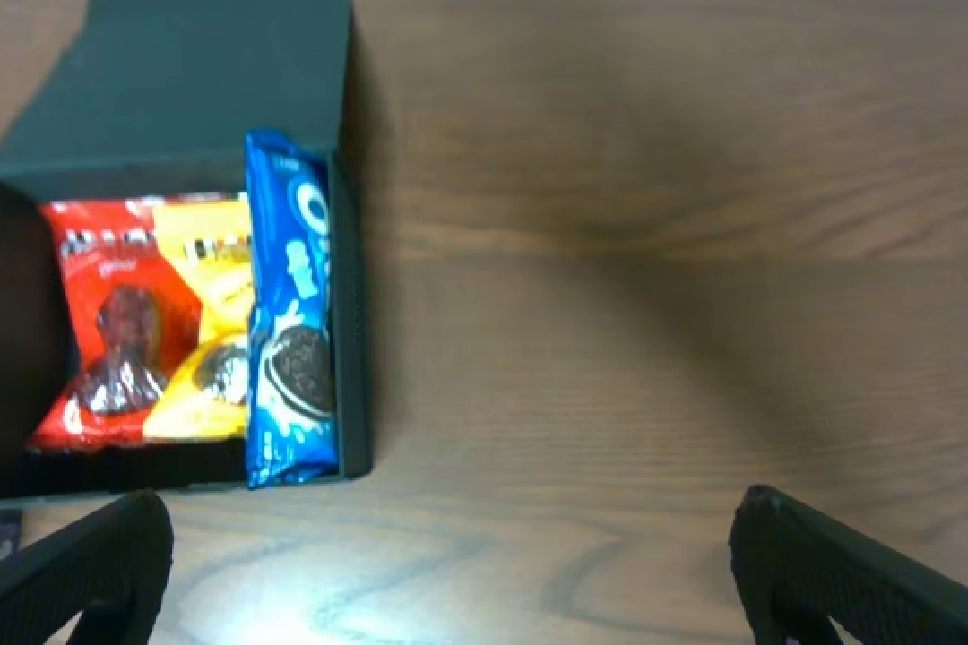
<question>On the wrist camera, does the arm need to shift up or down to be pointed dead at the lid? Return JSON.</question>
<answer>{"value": "up"}</answer>
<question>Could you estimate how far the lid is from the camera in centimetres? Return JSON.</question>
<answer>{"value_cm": 37.7}</answer>
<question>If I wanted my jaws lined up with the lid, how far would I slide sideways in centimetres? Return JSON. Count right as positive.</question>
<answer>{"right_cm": -17.4}</answer>
